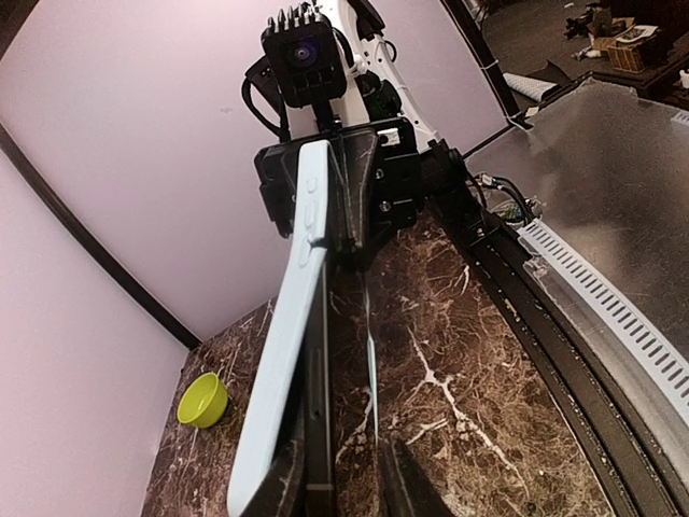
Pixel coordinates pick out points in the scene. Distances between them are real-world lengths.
Question: Length of the straight line joining point (181, 44) and point (184, 441)? Reply in plain English.
Answer: Straight line: 31.5 inches.

Question: Length of the straight line joining point (553, 203) and point (106, 237)? Reply in plain English.
Answer: Straight line: 39.1 inches.

Question: Length of the straight line joining point (561, 72) and point (433, 91)? Reply in plain English.
Answer: Straight line: 114.7 inches.

Question: How much distance separates the camera from point (106, 237)? Reply in plain English.
Answer: Somewhere near 33.0 inches.

Question: Which one's further back, point (184, 441) or point (535, 197)? Reply in plain English.
Answer: Point (184, 441) is the farther one.

